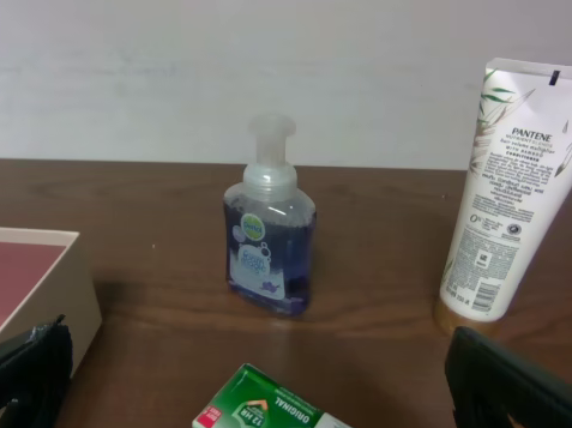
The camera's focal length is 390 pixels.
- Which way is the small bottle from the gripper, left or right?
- right
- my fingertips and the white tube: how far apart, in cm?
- 24.4 cm
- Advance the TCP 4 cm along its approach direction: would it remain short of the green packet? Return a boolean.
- true
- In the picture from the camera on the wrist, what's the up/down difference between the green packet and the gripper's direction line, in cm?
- down: 13.2 cm
